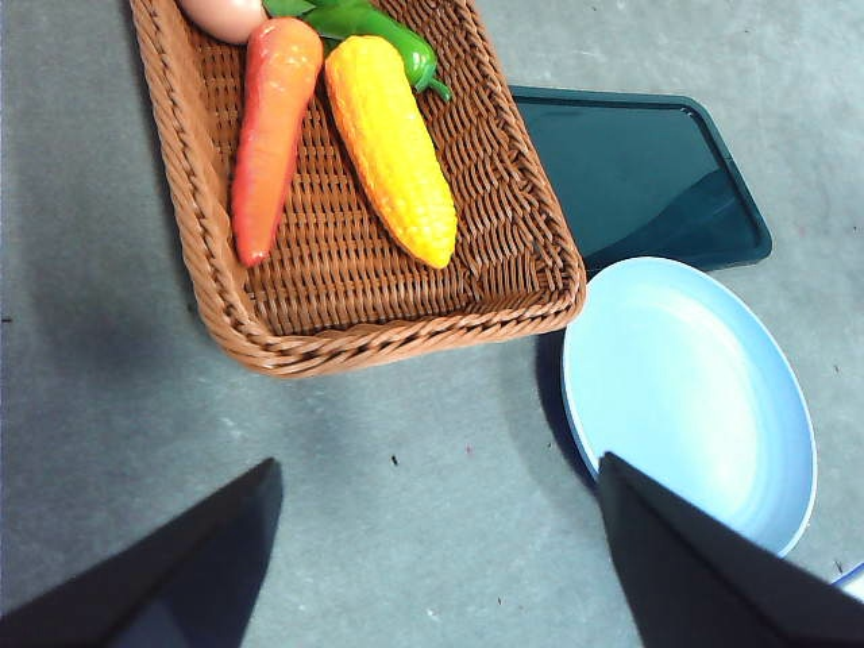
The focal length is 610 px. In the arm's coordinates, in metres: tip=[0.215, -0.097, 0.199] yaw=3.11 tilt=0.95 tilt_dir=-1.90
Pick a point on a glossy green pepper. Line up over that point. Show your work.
Glossy green pepper: pixel (371, 23)
Spot straight below the gripper: (286, 591)
Error right in the picture ≈ 0.000 m
Error up in the picture ≈ 0.304 m
Picture right, in the arm's axes = (cos(yaw), sin(yaw)) = (cos(3.11), sin(3.11)) = (-1.000, 0.032)
Picture up, in the arm's axes = (-sin(yaw), cos(yaw)) = (-0.032, -1.000)
Move = error right × picture right + error up × picture up = 0.000 × (-1.000, 0.032) + 0.304 × (-0.032, -1.000) = (-0.010, -0.304) m
Target = tip + move = (0.215, -0.097) + (-0.010, -0.304) = (0.205, -0.401) m
Length of the move = √((-0.010)² + (-0.304)²) = 0.304 m
Already lined up (within 0.02 m)? 0.304 ≥ 0.02, so no
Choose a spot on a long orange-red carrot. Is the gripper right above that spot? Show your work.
Long orange-red carrot: pixel (270, 127)
Spot straight below the gripper: (286, 591)
Error right in the picture ≈ -0.045 m
Error up in the picture ≈ 0.206 m
Picture right, in the arm's axes = (cos(yaw), sin(yaw)) = (cos(3.11), sin(3.11)) = (-1.000, 0.032)
Picture up, in the arm's axes = (-sin(yaw), cos(yaw)) = (-0.032, -1.000)
Move = error right × picture right + error up × picture up = -0.045 × (-1.000, 0.032) + 0.206 × (-0.032, -1.000) = (0.038, -0.207) m
Target = tip + move = (0.215, -0.097) + (0.038, -0.207) = (0.253, -0.304) m
Length of the move = √(0.038² + (-0.207)²) = 0.210 m
Lined up (within 0.02 m)? 0.210 ≥ 0.02, so no
